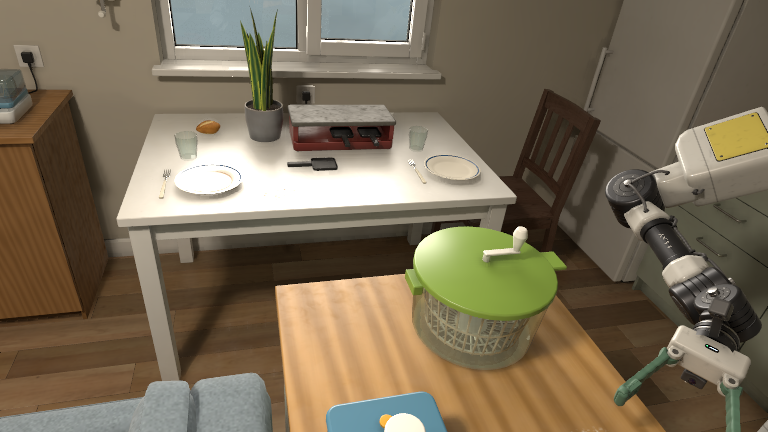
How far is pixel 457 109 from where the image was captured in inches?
98.29

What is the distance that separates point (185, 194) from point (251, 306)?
2.680ft

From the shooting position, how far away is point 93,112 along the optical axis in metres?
2.076

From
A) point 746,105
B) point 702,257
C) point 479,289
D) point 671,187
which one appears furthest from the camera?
point 746,105

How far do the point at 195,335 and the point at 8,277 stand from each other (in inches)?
28.32

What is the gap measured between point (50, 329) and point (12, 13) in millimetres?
1233

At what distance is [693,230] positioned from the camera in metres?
2.183

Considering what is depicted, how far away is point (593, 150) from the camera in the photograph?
264.2 centimetres

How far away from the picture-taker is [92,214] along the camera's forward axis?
222.8 centimetres

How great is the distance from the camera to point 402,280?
3.480 feet

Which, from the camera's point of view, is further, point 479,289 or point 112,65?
point 112,65

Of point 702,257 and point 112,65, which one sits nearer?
point 702,257

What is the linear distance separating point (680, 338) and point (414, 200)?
1012 millimetres

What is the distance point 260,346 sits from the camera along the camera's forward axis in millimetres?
2036

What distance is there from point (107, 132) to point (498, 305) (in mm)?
1998

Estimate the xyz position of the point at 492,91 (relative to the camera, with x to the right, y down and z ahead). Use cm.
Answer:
(55.0, -63.2, 249.2)

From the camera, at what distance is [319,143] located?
75.15 inches

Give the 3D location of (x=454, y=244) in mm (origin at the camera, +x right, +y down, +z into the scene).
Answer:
(131, 53, 911)

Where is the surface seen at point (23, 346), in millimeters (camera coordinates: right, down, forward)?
(-1418, 513, 1931)

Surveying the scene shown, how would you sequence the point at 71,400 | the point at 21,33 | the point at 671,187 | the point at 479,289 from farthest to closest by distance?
the point at 21,33 > the point at 71,400 > the point at 671,187 > the point at 479,289

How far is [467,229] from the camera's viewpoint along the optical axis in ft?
3.182

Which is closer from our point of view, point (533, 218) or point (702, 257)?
point (702, 257)

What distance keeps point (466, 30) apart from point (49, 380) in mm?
2239
